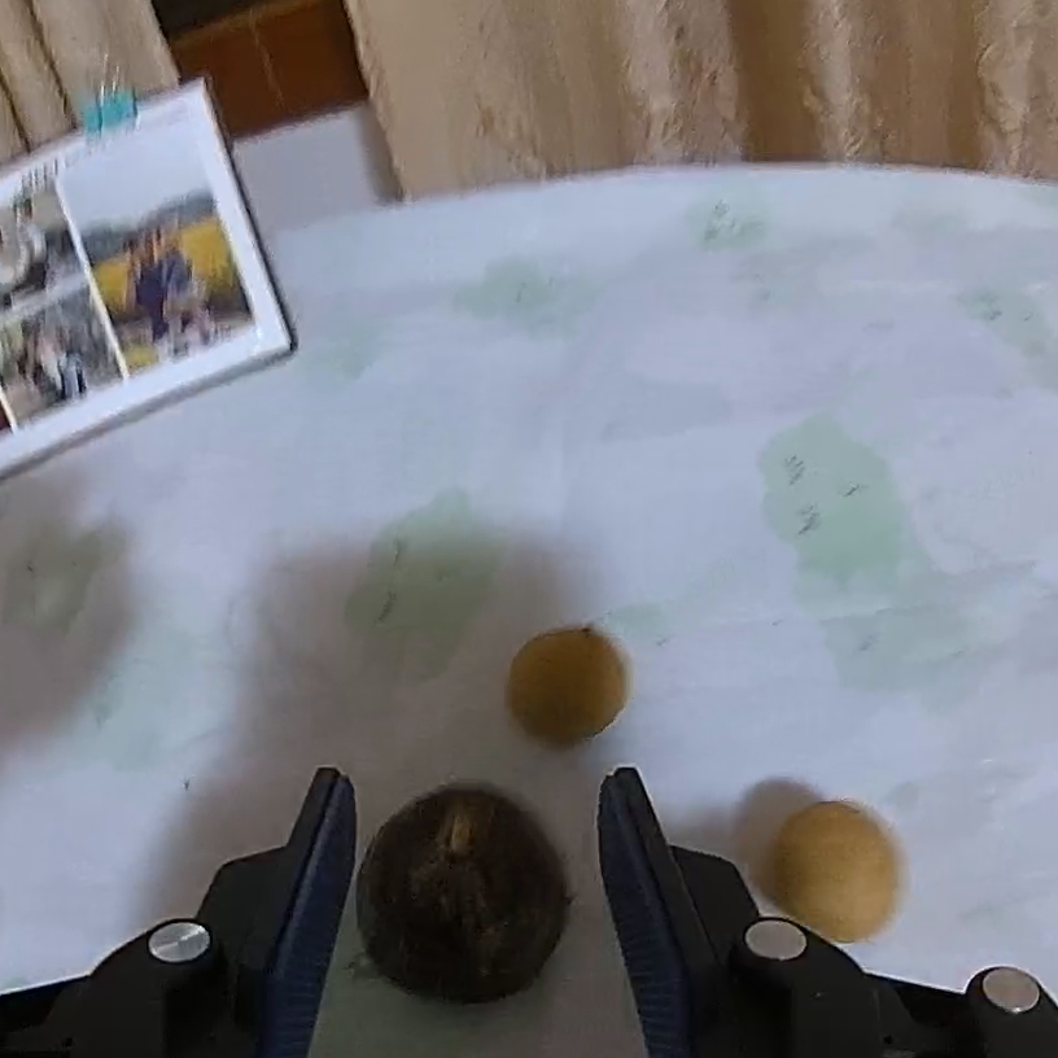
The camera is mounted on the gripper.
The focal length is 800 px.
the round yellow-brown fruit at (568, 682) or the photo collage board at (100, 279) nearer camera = round yellow-brown fruit
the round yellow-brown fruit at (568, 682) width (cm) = 2.7
